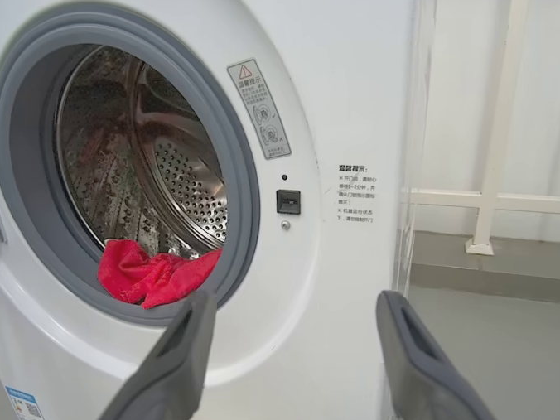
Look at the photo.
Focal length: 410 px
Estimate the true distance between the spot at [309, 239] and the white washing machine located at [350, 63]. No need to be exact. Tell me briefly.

~145 mm

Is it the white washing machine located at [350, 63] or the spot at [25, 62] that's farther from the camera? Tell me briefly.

Probably the spot at [25, 62].

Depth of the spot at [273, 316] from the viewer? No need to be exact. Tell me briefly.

Depth: 406 mm.

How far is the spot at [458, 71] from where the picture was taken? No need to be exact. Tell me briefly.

Close to 1102 mm.

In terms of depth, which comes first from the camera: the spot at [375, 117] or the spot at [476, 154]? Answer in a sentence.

The spot at [375, 117] is closer.

